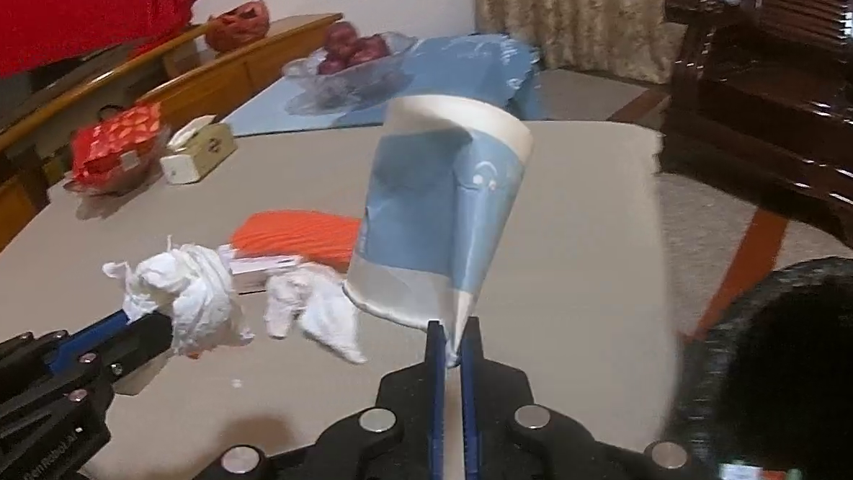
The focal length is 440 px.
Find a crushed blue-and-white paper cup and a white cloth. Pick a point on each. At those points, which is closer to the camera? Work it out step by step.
Crushed blue-and-white paper cup: at (452, 158), depth: about 12.6 cm
White cloth: at (184, 282), depth: about 15.6 cm
Comparison: 12.6 < 15.6
Answer: crushed blue-and-white paper cup
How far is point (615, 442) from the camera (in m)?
0.242
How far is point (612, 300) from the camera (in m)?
0.341
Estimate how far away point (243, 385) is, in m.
0.319
